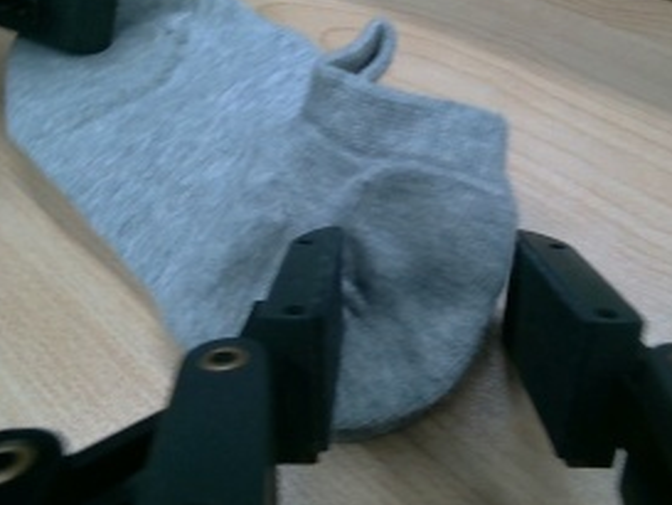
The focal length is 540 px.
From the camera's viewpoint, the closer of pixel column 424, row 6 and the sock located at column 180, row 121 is the sock located at column 180, row 121.
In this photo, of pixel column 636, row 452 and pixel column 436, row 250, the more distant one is pixel column 436, row 250.
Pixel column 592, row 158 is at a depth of 12.5 cm.
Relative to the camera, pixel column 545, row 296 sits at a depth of 7.6 cm.
